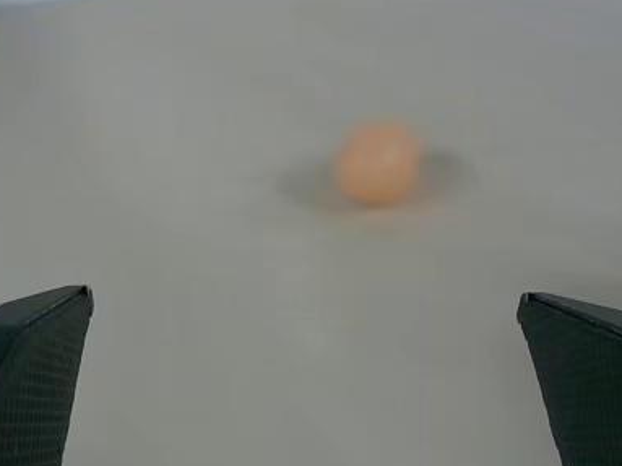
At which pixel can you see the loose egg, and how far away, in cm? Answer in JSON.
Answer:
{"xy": [379, 163], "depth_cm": 30.5}

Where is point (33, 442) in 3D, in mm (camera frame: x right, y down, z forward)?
(-34, 25, 73)

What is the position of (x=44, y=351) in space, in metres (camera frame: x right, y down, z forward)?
(-0.034, 0.015, 0.078)

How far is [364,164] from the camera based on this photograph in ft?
1.004

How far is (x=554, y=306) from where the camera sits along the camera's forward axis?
9.8 centimetres

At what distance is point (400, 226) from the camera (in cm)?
28.5

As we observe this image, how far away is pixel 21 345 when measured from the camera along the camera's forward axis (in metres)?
0.072

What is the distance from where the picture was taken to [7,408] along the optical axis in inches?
2.61

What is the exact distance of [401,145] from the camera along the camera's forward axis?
309 mm

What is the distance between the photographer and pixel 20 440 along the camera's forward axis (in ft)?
0.228

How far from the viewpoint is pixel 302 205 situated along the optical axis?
30.5 centimetres
